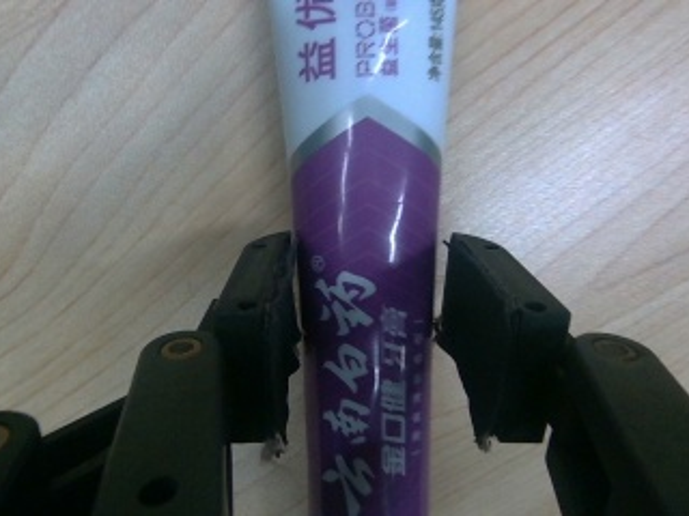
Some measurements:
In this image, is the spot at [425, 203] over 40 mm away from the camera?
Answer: Yes
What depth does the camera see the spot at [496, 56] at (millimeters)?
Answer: 113 mm
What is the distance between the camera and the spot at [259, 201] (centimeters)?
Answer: 11.6 cm
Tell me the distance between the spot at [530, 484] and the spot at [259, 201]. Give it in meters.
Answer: 0.110 m
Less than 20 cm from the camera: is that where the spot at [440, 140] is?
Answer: Yes
